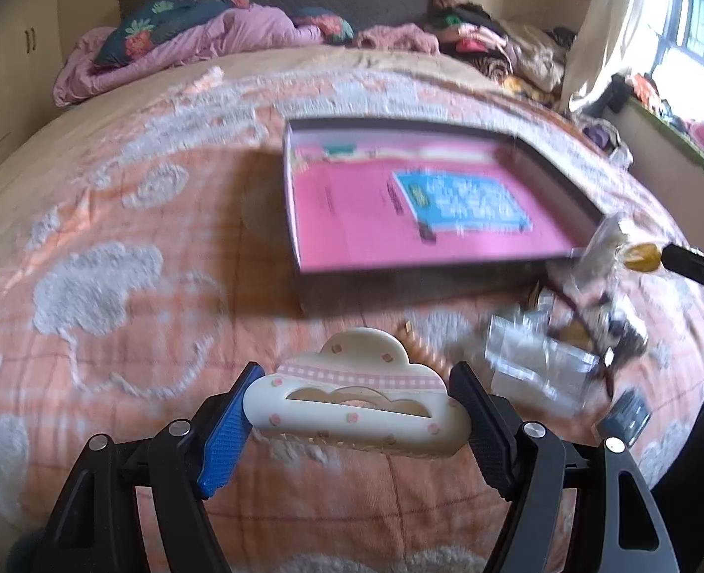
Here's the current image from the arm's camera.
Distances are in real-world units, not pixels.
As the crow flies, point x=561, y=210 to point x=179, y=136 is 49.6 centimeters.
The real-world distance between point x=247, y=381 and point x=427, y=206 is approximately 20.5 centimeters.
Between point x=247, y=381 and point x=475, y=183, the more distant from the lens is point x=475, y=183.
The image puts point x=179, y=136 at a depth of 34.1 centimeters.
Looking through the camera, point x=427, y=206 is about 24.7 centimeters away.
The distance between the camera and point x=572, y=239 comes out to 25.0 centimeters.
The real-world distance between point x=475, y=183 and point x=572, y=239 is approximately 11.7 centimeters.
